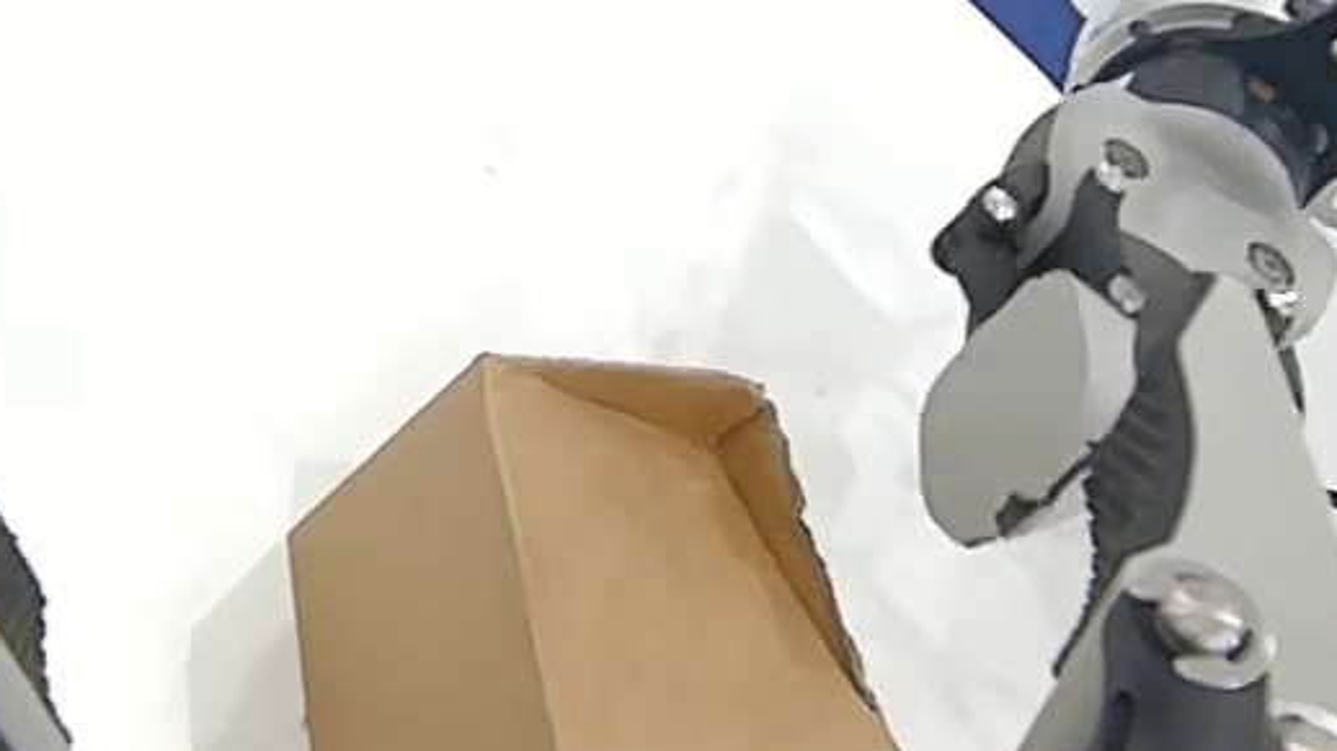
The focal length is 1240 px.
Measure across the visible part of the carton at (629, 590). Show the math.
Physical size ≈ 10.7 cm
Edges: (302, 703), (808, 530)
Size in pixels = sqrt((808 - 302)^2 + (703 - 530)^2) = 535 px
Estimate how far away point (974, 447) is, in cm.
24.3
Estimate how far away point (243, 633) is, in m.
0.253
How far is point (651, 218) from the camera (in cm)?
42.1
